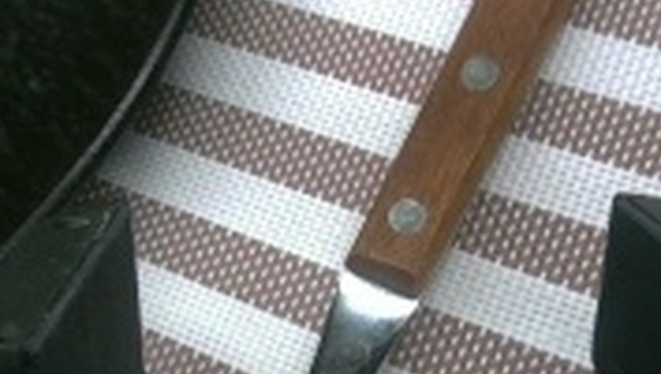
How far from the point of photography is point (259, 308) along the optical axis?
14.5 centimetres

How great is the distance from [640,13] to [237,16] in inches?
2.98

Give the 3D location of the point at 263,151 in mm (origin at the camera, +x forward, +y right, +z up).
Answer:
(155, -13, 6)

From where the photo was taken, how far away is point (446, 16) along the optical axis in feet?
0.512

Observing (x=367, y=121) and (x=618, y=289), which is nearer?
(x=618, y=289)

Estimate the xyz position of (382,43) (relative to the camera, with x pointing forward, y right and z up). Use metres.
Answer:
(0.157, 0.010, 0.027)

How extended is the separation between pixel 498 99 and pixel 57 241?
0.075m

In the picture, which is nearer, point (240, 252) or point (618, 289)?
point (618, 289)

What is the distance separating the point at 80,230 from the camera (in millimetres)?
92

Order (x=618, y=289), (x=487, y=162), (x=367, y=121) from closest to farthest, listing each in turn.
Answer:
(x=618, y=289) → (x=487, y=162) → (x=367, y=121)

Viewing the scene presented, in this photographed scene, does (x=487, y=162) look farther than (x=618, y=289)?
Yes

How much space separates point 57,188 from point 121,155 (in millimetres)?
30

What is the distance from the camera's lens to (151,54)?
0.137 meters

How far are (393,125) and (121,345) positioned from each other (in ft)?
0.245

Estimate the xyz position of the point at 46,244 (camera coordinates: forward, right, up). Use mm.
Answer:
(88, -31, -6)

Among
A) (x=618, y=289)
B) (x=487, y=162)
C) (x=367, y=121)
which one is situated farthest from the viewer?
(x=367, y=121)

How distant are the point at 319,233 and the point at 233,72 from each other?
38 mm

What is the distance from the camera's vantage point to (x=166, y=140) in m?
0.161

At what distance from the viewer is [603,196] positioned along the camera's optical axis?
5.44 inches

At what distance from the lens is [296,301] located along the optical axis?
14.4 cm

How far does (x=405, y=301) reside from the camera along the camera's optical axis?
12.8cm

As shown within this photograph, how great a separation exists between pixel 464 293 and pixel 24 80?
91 mm

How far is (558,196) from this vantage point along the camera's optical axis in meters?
0.140
